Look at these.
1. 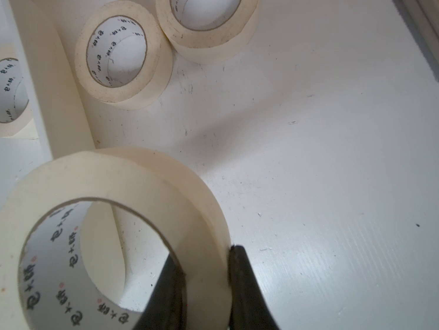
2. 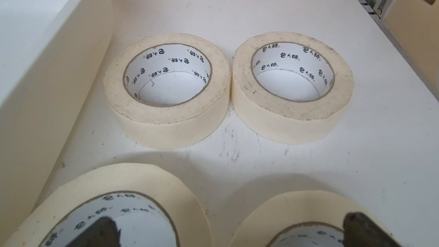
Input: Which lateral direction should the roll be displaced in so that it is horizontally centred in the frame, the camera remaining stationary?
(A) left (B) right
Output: A
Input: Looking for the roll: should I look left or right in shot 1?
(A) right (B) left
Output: B
